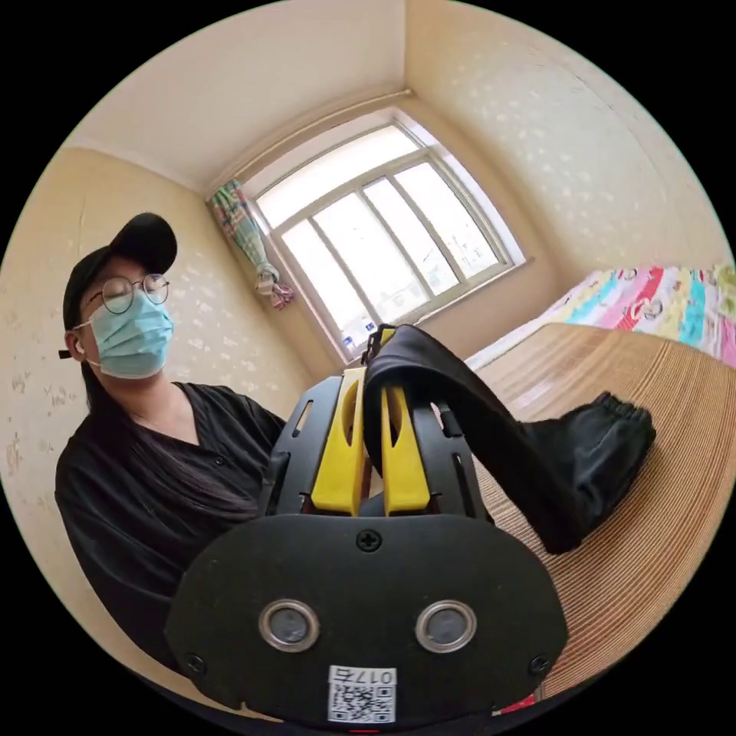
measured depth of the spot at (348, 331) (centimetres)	177
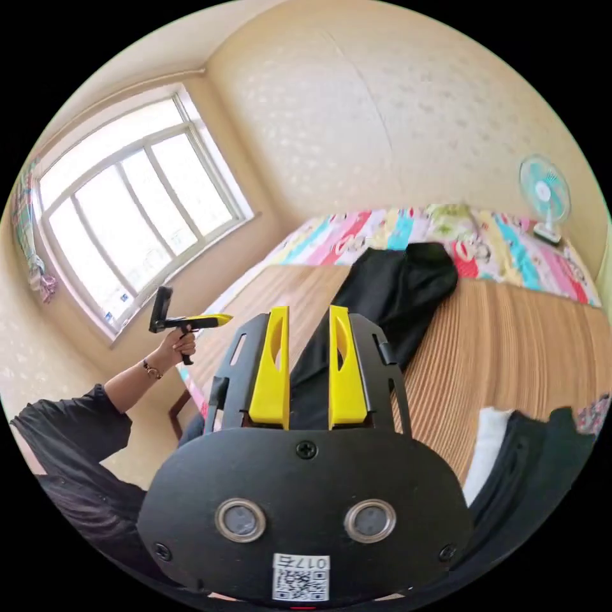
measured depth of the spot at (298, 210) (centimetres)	152
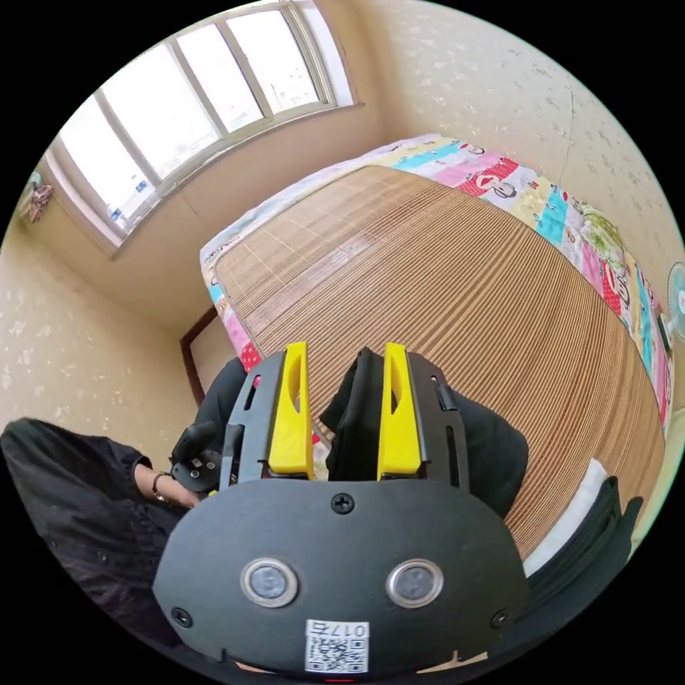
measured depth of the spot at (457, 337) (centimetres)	28
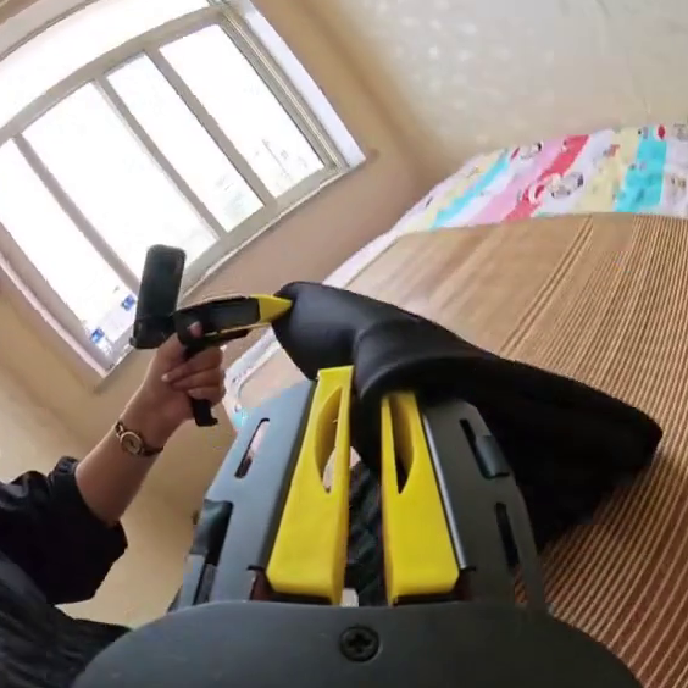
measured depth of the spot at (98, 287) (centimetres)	138
